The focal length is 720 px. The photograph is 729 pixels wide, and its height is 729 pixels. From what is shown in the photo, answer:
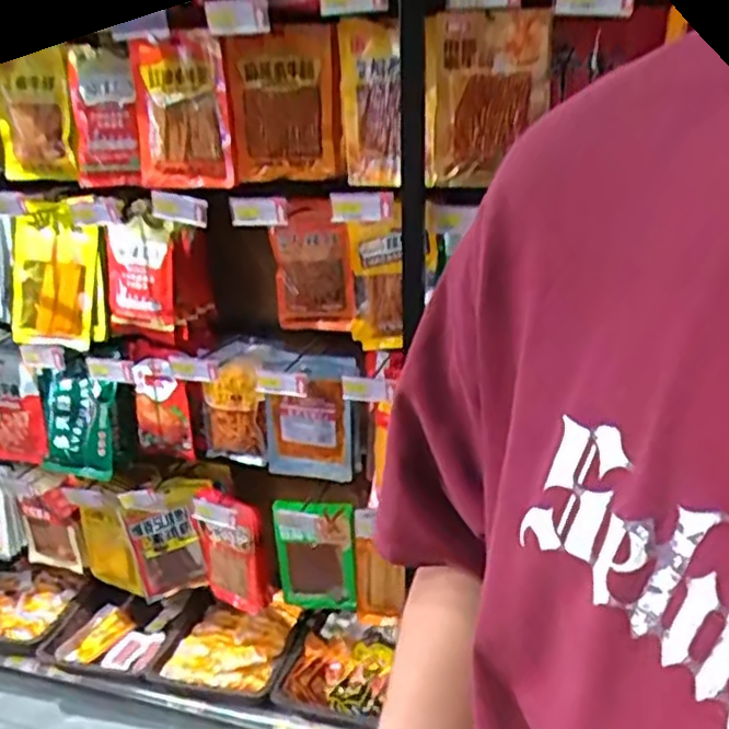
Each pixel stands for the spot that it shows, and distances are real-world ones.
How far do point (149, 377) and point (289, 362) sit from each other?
0.32 meters

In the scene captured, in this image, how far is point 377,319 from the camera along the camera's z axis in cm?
134.4

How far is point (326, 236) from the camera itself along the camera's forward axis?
1367mm

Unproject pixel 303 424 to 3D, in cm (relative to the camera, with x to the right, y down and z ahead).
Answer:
(-12.2, 12.0, 143.9)

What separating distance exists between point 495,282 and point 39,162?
125.1 centimetres

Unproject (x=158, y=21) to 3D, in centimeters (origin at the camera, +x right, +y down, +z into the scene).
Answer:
(-31.5, -52.4, 109.2)

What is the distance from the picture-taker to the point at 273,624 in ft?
5.64

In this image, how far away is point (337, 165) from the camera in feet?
4.13

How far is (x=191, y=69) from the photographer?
118.4 cm

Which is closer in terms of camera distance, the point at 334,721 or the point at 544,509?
the point at 544,509

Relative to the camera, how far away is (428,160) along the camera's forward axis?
110.1 cm

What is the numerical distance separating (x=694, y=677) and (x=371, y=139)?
1.09m

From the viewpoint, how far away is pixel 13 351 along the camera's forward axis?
1428 millimetres

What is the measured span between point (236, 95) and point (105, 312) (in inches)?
19.89

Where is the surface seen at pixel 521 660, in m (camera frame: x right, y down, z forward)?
(0.064, 0.120, 0.289)

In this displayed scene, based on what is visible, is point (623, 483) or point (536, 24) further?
point (536, 24)

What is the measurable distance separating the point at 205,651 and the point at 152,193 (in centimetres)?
105.2

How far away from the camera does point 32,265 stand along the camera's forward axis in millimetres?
1383

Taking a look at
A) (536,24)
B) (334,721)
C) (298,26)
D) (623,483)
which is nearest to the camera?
(623,483)

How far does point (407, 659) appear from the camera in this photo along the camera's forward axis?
16.23 inches

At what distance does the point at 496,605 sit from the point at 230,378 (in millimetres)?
1188

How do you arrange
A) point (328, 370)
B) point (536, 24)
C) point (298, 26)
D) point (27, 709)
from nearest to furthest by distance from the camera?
1. point (536, 24)
2. point (298, 26)
3. point (328, 370)
4. point (27, 709)

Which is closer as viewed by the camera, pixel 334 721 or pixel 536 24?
pixel 536 24
